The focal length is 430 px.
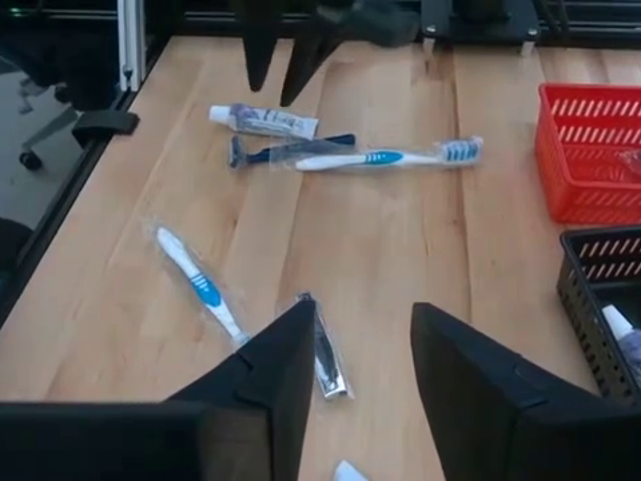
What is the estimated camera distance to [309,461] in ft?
0.823

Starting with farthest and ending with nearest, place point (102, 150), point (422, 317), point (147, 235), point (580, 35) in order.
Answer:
point (580, 35)
point (102, 150)
point (147, 235)
point (422, 317)

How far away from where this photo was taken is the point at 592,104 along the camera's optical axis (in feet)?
1.162

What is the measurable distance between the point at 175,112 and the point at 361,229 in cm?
23.7

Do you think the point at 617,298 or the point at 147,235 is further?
the point at 147,235

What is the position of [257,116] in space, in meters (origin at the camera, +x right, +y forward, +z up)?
(-0.058, 0.404, 0.114)

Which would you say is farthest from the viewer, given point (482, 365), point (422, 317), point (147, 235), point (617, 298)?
point (147, 235)

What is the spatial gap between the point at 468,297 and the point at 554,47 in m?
0.341

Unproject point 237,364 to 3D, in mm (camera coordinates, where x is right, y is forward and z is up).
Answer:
(-14, 71, -20)

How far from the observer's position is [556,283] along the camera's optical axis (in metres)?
0.307

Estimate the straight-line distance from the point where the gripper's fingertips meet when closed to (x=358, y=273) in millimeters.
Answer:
214

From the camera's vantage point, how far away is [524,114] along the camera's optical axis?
16.27 inches

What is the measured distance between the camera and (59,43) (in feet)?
1.818

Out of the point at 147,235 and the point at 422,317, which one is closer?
the point at 422,317

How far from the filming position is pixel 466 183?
366mm

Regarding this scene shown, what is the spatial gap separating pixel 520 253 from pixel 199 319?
241 mm

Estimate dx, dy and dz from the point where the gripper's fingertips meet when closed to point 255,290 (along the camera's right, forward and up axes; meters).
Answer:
(-0.061, 0.210, -0.017)

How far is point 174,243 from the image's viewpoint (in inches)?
13.28

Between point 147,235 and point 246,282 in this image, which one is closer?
point 246,282

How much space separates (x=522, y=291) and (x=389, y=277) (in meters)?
0.095

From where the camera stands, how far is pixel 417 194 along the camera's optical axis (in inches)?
14.26

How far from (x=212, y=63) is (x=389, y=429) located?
0.421 metres

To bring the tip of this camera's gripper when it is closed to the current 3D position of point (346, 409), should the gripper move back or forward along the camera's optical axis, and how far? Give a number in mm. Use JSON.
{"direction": "forward", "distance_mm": 158}

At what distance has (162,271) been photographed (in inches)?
13.09

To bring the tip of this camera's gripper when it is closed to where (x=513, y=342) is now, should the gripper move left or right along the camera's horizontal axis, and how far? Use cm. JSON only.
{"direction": "right", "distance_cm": 11.5}

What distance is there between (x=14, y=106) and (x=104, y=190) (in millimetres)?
1895

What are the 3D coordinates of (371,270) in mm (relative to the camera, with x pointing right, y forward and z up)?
(38, 322, -22)
